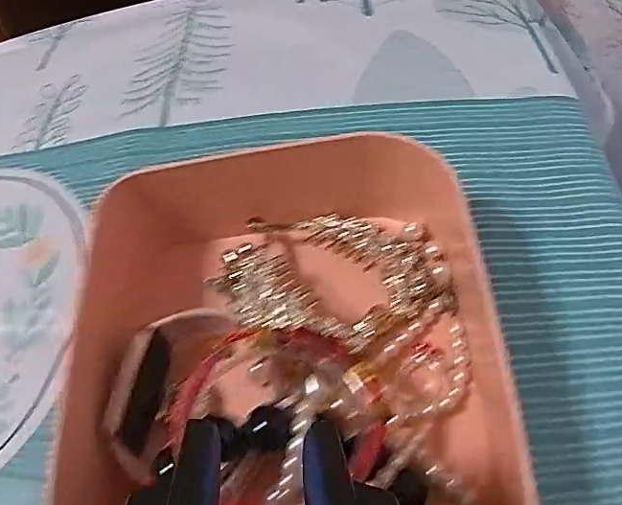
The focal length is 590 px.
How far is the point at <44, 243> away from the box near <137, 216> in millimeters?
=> Just about 75 mm.
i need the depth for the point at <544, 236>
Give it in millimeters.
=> Looks like 227 mm.
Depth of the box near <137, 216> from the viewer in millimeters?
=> The depth is 224 mm.
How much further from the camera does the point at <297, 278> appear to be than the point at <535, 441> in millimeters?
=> Around 52 mm deeper.
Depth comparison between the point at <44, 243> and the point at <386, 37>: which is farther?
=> The point at <386, 37>, I'd say.
